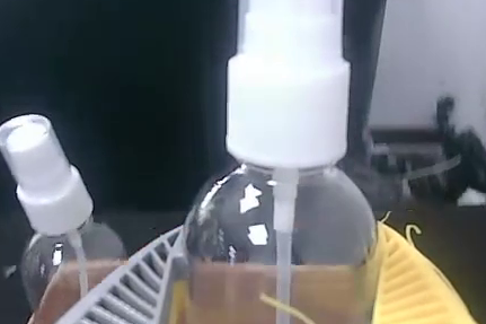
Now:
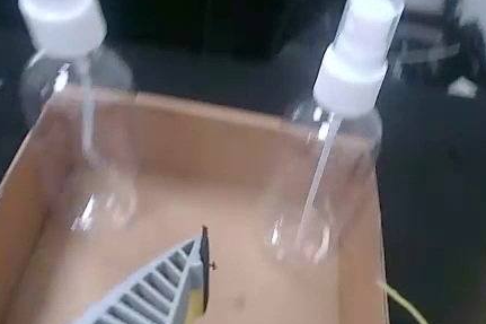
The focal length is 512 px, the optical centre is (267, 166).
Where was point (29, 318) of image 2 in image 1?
out of view
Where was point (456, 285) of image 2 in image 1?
out of view
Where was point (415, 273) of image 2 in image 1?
out of view
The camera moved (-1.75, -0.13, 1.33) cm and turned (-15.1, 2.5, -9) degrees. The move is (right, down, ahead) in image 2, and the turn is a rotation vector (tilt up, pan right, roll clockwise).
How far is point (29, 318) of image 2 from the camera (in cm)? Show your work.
Same point in image 1: out of view, so can't triangulate
Depth by eye: about 21.8 cm
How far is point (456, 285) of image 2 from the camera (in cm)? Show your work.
Same point in image 1: out of view, so can't triangulate
Depth by eye: about 26.4 cm
